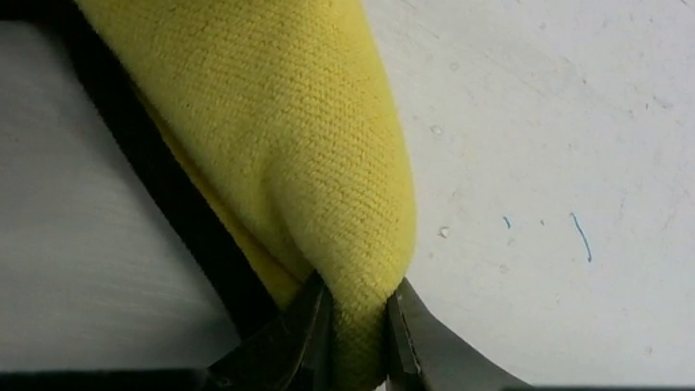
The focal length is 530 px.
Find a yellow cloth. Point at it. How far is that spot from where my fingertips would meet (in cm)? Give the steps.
Where the fingertips would meet: at (360, 285), depth ≈ 14.9 cm
Yellow cloth: at (256, 69), depth ≈ 11.7 cm
Ahead = object depth - fingertip depth = 11.7 - 14.9 = -3.2 cm
Right of the fingertips ≈ -2.3 cm
Down from the fingertips ≈ -5.1 cm
Straight-line distance = sqrt(ahead^2 + right^2 + down^2) = sqrt((-3.2)^2 + (-2.3)^2 + (-5.1)^2) = 6.4 cm
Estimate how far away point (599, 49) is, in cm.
23.4
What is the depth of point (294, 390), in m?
0.08
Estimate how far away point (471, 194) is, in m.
0.20
